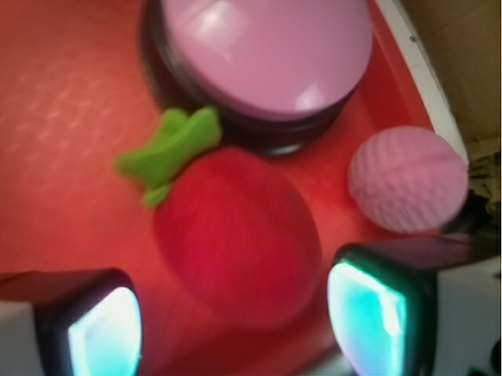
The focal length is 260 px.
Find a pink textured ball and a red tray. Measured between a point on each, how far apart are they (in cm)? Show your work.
Pink textured ball: at (408, 180), depth: about 8.3 cm
Red tray: at (71, 117), depth: about 9.2 cm
Gap across the image: about 12.0 cm
Depth gap = 9.2 - 8.3 = 0.9 cm
Distance = sqrt(gap across the image^2 + depth gap^2) = sqrt(12.0^2 + 0.9^2) = 12.0 cm
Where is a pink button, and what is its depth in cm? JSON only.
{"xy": [267, 51], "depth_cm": 7.7}
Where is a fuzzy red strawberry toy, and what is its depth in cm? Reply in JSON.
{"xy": [236, 236], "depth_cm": 6.4}
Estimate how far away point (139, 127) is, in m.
0.097
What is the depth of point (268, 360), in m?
0.090
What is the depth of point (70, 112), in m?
0.092
